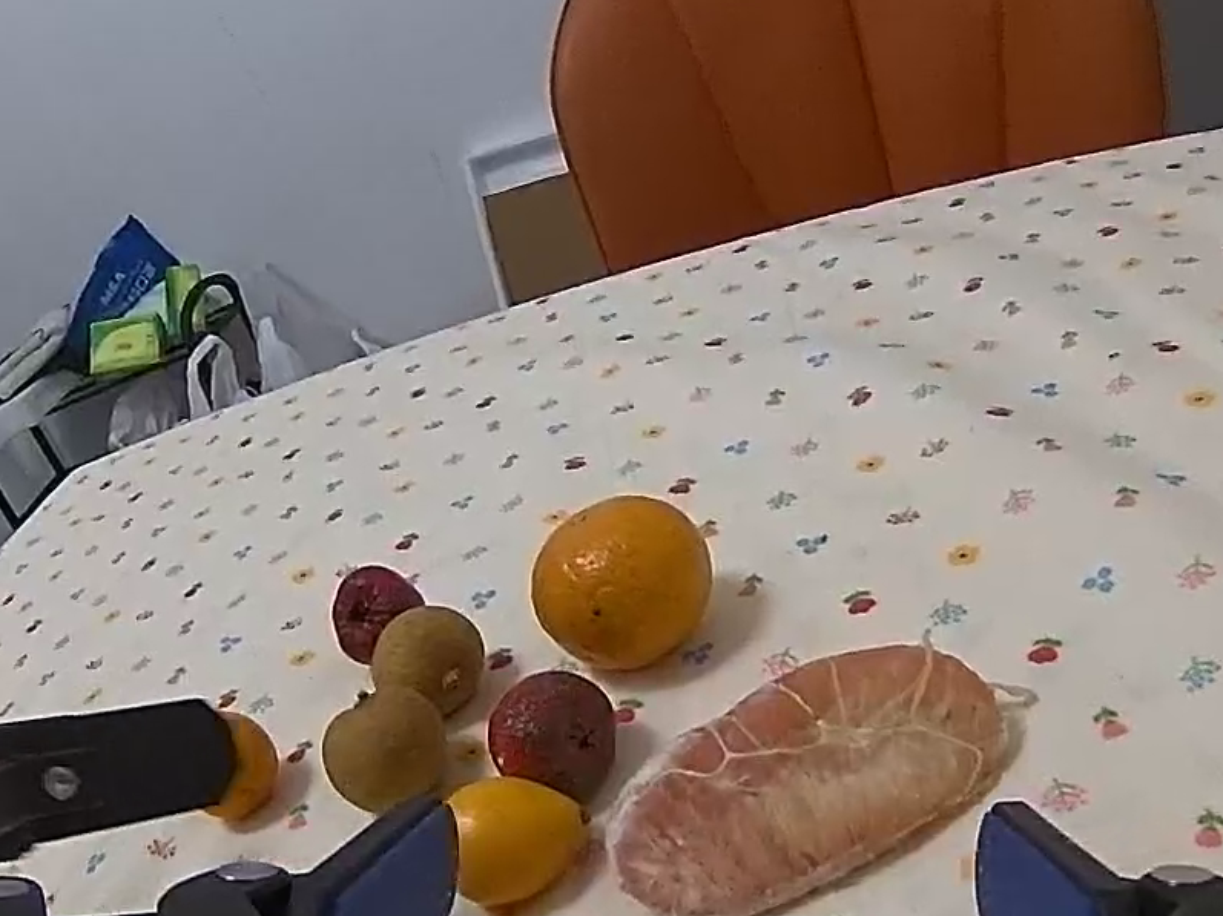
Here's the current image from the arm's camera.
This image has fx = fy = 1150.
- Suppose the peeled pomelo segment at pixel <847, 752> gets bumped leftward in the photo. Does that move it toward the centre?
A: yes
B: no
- A
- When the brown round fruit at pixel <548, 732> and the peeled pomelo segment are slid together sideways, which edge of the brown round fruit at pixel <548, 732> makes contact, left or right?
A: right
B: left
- A
